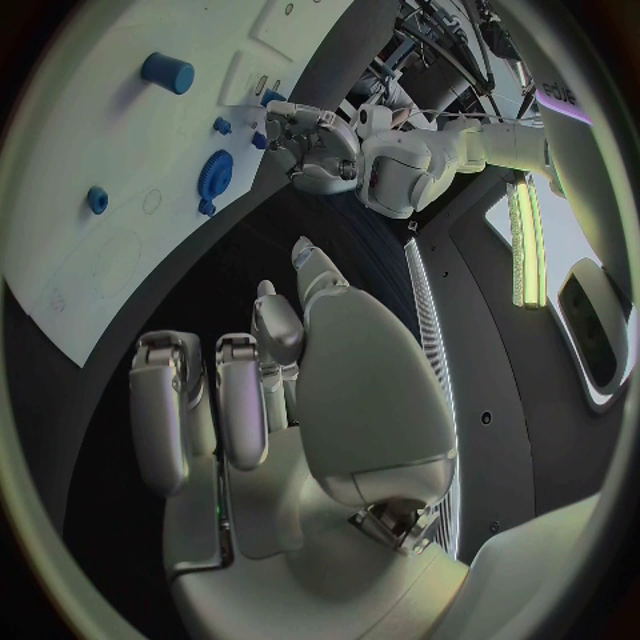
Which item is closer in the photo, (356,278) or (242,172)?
(242,172)

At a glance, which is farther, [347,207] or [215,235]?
[347,207]

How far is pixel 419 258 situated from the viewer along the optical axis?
2.314 metres

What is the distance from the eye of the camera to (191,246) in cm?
26.5

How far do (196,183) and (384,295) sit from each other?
1.542m

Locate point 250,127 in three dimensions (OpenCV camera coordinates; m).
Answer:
(-0.096, -0.227, 0.195)

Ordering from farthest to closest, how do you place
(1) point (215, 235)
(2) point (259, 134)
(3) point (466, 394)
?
(3) point (466, 394) > (1) point (215, 235) > (2) point (259, 134)

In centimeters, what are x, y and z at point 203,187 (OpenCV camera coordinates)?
(-14.4, -13.6, 17.9)

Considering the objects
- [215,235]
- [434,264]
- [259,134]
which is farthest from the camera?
[434,264]

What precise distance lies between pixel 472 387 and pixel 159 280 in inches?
70.74

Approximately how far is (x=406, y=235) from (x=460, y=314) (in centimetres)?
149.9

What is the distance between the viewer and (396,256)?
2.368 meters

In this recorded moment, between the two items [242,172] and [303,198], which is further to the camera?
[303,198]

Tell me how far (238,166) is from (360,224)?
1.877 metres

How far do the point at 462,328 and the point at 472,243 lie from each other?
96.7 cm

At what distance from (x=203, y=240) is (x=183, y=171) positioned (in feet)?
0.575

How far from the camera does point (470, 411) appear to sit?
1009 millimetres

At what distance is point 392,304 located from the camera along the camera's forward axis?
61.28 inches

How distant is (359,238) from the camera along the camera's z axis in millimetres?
1668

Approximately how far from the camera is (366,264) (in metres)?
1.512

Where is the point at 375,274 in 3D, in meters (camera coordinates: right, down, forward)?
(0.547, -0.335, 1.569)

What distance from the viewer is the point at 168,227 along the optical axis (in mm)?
169

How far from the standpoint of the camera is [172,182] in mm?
134
